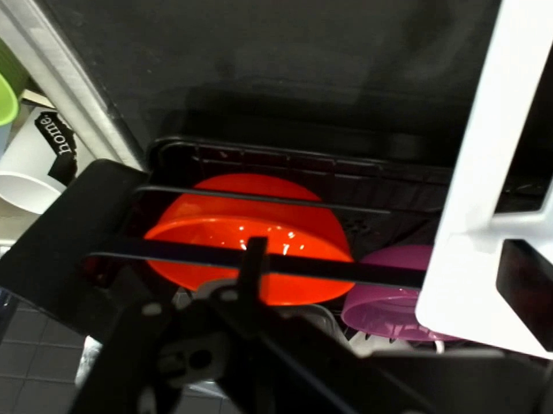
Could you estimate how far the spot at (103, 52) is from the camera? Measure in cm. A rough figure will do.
Roughly 27 centimetres from the viewpoint.

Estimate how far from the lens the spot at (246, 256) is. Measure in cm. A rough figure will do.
Roughly 14 centimetres from the viewpoint.

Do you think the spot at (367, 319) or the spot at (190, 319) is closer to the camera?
The spot at (190, 319) is nearer the lens.

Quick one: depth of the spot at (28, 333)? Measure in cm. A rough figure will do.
It's about 70 centimetres away.

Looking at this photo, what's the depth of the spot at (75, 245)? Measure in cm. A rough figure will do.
About 24 centimetres from the camera.

